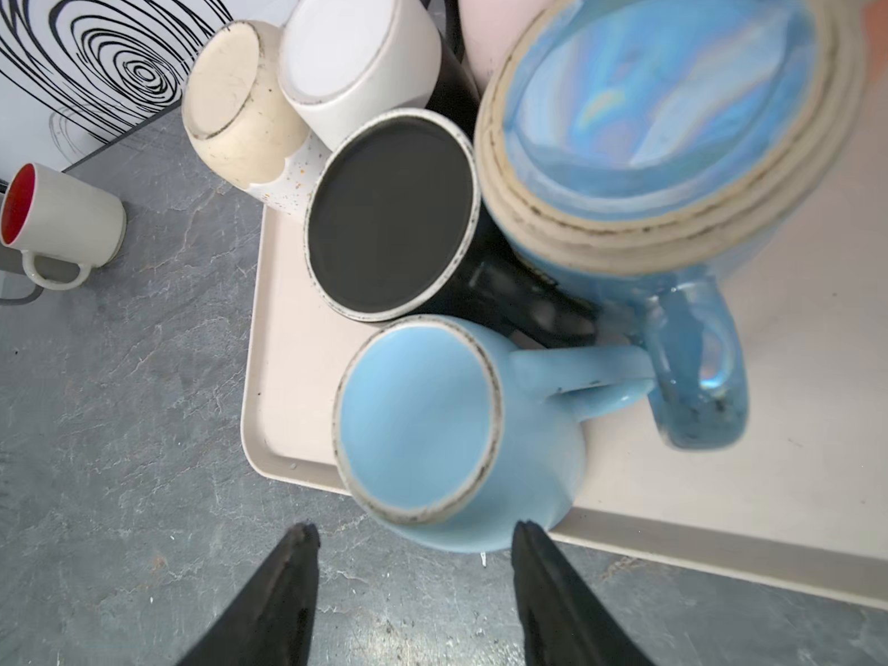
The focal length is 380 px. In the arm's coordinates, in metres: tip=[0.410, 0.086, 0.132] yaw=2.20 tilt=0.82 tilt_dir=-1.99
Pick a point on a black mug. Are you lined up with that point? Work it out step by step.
Black mug: pixel (389, 213)
Going straight down, the gripper lands at: (422, 533)
Gap right in the picture ≈ -0.020 m
Gap up in the picture ≈ 0.099 m
Picture right, in the arm's axes = (cos(yaw), sin(yaw)) = (cos(2.20), sin(2.20)) = (-0.589, 0.808)
Picture up, in the arm's axes = (-sin(yaw), cos(yaw)) = (-0.808, -0.589)
Move = gap right * picture right + gap up * picture up = -0.020 * (-0.589, 0.808) + 0.099 * (-0.808, -0.589) = (-0.068, -0.074) m
Target = tip + move = (0.410, 0.086) + (-0.068, -0.074) = (0.342, 0.012) m
Length of the move = sqrt((-0.068)^2 + (-0.074)^2) = 0.100 m
Lined up (within 0.02 m)? 0.100 >= 0.02, so no
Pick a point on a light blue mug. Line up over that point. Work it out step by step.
Light blue mug: pixel (412, 418)
Going straight down, the gripper lands at: (422, 533)
Gap right in the picture ≈ -0.003 m
Gap up in the picture ≈ 0.028 m
Picture right, in the arm's axes = (cos(yaw), sin(yaw)) = (cos(2.20), sin(2.20)) = (-0.589, 0.808)
Picture up, in the arm's axes = (-sin(yaw), cos(yaw)) = (-0.808, -0.589)
Move = gap right * picture right + gap up * picture up = -0.003 * (-0.589, 0.808) + 0.028 * (-0.808, -0.589) = (-0.021, -0.019) m
Target = tip + move = (0.410, 0.086) + (-0.021, -0.019) = (0.389, 0.067) m
Length of the move = sqrt((-0.021)^2 + (-0.019)^2) = 0.028 m
Lined up already (within 0.02 m)? 0.028 >= 0.02, so no
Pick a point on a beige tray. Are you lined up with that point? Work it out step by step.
Beige tray: pixel (290, 399)
Going straight down, the gripper lands at: (422, 533)
Gap right in the picture ≈ -0.163 m
Gap up in the picture ≈ 0.039 m
Picture right, in the arm's axes = (cos(yaw), sin(yaw)) = (cos(2.20), sin(2.20)) = (-0.589, 0.808)
Picture up, in the arm's axes = (-sin(yaw), cos(yaw)) = (-0.808, -0.589)
Move = gap right * picture right + gap up * picture up = -0.163 * (-0.589, 0.808) + 0.039 * (-0.808, -0.589) = (0.064, -0.155) m
Target = tip + move = (0.410, 0.086) + (0.064, -0.155) = (0.474, -0.069) m
Length of the move = sqrt(0.064^2 + (-0.155)^2) = 0.168 m
Lined up (within 0.02 m)? 0.168 >= 0.02, so no
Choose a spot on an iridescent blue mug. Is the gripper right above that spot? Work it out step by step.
Iridescent blue mug: pixel (659, 107)
Going straight down, the gripper lands at: (422, 533)
Gap right in the picture ≈ 0.064 m
Gap up in the picture ≈ 0.093 m
Picture right, in the arm's axes = (cos(yaw), sin(yaw)) = (cos(2.20), sin(2.20)) = (-0.589, 0.808)
Picture up, in the arm's axes = (-sin(yaw), cos(yaw)) = (-0.808, -0.589)
Move = gap right * picture right + gap up * picture up = 0.064 * (-0.589, 0.808) + 0.093 * (-0.808, -0.589) = (-0.113, -0.003) m
Target = tip + move = (0.410, 0.086) + (-0.113, -0.003) = (0.297, 0.083) m
Length of the move = sqrt((-0.113)^2 + (-0.003)^2) = 0.113 m
Lined up (within 0.02 m)? 0.113 >= 0.02, so no
